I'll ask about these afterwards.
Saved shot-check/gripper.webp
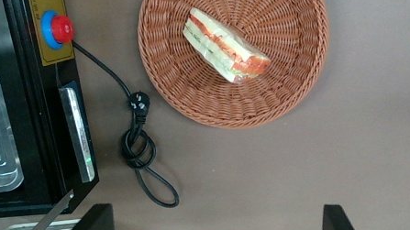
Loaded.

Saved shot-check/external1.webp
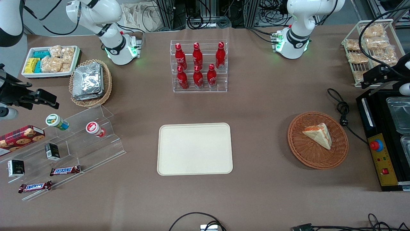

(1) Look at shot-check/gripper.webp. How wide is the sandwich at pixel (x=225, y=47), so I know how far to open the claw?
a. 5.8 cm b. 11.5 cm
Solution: a.
